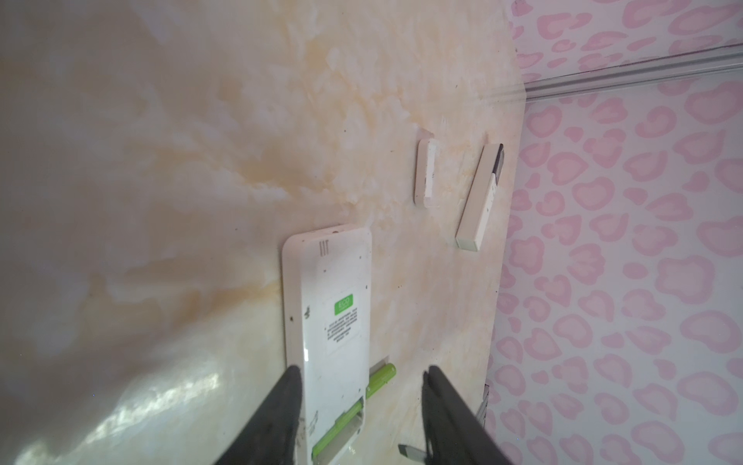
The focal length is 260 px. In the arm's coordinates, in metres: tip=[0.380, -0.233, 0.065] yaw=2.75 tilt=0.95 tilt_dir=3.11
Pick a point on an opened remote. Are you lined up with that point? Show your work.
Opened remote: pixel (327, 322)
Spot straight below the gripper: (267, 330)
Error right in the picture ≈ 0.024 m
Error up in the picture ≈ -0.001 m
Picture right, in the arm's axes = (cos(yaw), sin(yaw)) = (cos(2.75), sin(2.75)) = (-0.924, 0.382)
Picture up, in the arm's axes = (-sin(yaw), cos(yaw)) = (-0.382, -0.924)
Move = error right * picture right + error up * picture up = 0.024 * (-0.924, 0.382) + (-0.001) * (-0.382, -0.924) = (-0.022, 0.010) m
New position = tip + move = (0.380, -0.233) + (-0.022, 0.010) = (0.358, -0.223) m
Length of the move = sqrt((-0.022)^2 + 0.010^2) = 0.024 m
Lined up (within 0.02 m)? 0.024 >= 0.02, so no
